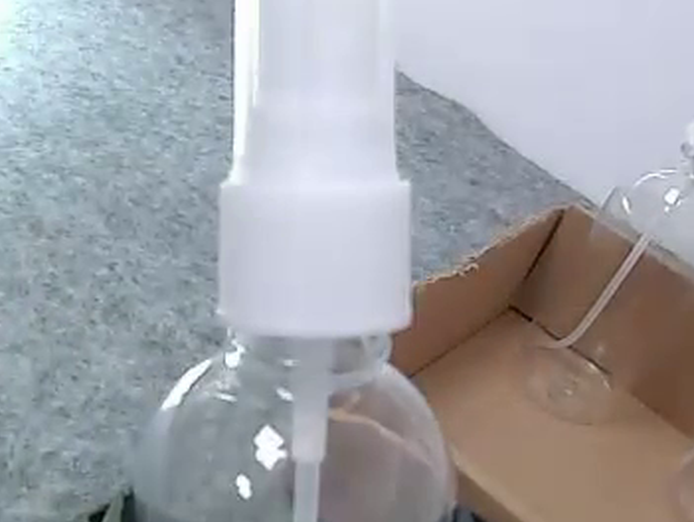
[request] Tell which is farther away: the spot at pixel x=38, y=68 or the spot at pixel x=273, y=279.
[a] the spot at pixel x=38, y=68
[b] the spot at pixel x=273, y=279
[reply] a
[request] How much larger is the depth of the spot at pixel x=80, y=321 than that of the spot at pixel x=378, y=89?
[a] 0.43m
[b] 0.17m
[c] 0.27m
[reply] b
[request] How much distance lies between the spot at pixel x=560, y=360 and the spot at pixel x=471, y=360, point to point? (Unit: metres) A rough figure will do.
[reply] 0.03m
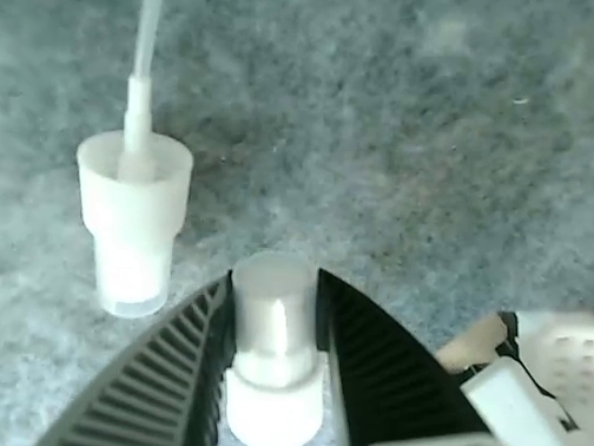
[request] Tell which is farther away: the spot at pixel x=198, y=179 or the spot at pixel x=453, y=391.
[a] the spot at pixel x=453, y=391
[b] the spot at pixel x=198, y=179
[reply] b
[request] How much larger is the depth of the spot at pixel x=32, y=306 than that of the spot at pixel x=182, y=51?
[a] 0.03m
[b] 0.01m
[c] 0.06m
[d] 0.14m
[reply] a
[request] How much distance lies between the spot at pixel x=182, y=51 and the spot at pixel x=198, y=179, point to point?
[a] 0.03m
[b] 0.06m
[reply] a
